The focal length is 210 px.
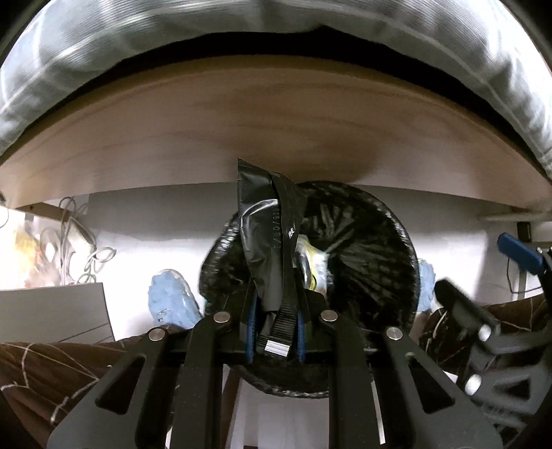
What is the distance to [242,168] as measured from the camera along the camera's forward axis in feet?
0.410

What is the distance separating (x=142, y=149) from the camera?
0.149 meters

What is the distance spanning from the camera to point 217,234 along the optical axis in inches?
19.13

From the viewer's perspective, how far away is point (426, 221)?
0.515 meters

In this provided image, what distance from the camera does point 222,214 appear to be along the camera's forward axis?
49.2cm

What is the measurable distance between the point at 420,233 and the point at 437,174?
0.394 m

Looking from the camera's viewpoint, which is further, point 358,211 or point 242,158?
point 358,211

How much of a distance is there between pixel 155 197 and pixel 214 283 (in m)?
0.385

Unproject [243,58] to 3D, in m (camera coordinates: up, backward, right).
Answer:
(0.086, -0.082, -0.016)

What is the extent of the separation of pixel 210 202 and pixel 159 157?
1.075 feet

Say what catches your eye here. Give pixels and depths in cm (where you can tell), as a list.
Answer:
- black plastic wrapper (266, 221): 11.2 cm
- black bag (373, 241): 29.6 cm
- wooden bed frame board (241, 131): 14.4 cm
- grey mattress (167, 22)

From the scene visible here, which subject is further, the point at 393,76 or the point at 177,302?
the point at 177,302

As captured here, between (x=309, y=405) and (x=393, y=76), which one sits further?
(x=309, y=405)

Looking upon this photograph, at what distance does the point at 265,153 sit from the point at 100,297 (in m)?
0.603

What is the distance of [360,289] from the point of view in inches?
13.92

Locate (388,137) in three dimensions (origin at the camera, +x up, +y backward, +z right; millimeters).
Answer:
(72, -142, 92)

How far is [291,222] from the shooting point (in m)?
0.121

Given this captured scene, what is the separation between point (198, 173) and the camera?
21.5 centimetres
